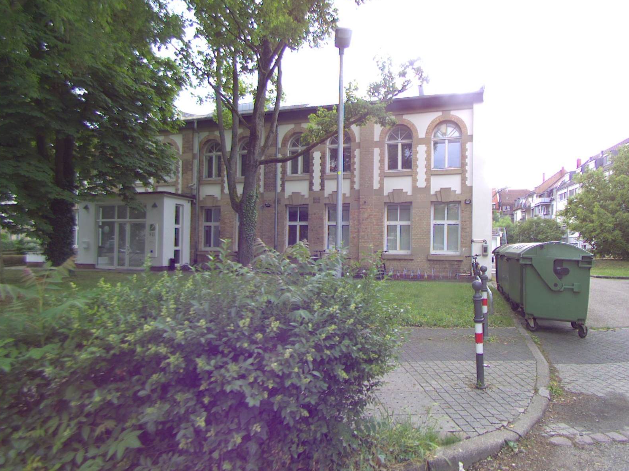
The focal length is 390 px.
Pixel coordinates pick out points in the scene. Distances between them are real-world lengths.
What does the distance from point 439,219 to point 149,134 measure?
1223cm

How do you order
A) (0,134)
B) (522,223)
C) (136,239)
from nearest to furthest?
(0,134) → (136,239) → (522,223)

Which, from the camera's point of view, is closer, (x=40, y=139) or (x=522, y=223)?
(x=40, y=139)

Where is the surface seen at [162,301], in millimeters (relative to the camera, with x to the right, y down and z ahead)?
(-2968, 1254, 7867)

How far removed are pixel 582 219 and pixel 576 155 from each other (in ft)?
204

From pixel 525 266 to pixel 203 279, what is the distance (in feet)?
29.2

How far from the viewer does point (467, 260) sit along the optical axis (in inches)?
645

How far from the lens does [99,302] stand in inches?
323

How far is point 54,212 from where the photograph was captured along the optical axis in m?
14.5

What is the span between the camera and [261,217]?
20.0 metres

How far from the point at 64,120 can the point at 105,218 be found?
1142cm

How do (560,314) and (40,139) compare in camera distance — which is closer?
(560,314)

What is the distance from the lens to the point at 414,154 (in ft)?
56.8

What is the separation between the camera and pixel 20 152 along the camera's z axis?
12.6 meters

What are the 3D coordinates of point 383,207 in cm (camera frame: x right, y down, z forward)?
(322, -127, 1802)

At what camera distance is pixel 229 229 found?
2064 centimetres

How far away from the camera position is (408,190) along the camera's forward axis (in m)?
17.4

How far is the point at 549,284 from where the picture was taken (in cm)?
603

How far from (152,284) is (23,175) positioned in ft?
24.8

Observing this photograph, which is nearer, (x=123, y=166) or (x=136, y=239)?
(x=123, y=166)

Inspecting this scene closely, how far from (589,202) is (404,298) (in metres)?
26.1

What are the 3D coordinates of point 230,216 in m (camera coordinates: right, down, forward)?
(-4.33, -0.93, 20.63)

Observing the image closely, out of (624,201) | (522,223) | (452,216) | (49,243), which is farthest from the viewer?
(522,223)
